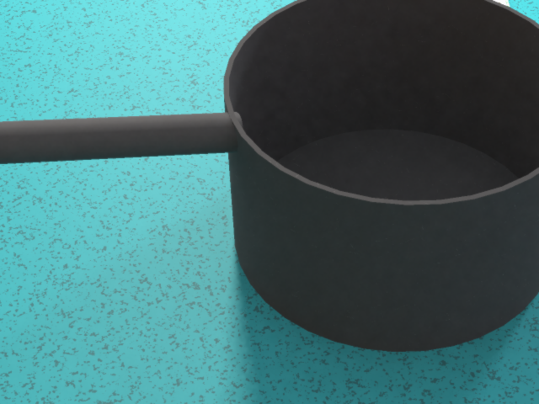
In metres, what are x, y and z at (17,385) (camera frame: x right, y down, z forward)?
(-0.138, 0.101, 0.739)

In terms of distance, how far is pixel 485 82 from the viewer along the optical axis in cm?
84.0

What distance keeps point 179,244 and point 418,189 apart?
155mm

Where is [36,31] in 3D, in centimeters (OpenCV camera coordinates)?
(-17.0, -12.5, 98.4)

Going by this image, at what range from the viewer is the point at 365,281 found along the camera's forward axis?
718mm

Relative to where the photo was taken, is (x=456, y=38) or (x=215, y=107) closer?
(x=456, y=38)

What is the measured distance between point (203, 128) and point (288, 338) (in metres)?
0.133

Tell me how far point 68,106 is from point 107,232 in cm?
13.0

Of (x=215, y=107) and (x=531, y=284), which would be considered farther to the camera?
(x=215, y=107)

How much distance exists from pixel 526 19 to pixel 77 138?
277 millimetres

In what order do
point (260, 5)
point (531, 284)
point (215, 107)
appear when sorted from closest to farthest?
point (531, 284) < point (215, 107) < point (260, 5)

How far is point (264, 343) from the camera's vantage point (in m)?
0.759

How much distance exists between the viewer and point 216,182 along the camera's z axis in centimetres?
86.0

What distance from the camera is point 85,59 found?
0.958 metres

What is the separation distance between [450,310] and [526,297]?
60 mm

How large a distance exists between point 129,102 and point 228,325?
0.715 ft

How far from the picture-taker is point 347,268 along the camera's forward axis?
71.5 cm

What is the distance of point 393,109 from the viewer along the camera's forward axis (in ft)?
2.889

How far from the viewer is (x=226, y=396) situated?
732 mm

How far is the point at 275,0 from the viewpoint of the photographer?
101.0cm

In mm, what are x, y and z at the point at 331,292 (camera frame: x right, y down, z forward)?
(34, 49, 733)

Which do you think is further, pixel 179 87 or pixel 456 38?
pixel 179 87

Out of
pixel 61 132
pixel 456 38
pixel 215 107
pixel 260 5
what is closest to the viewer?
pixel 61 132
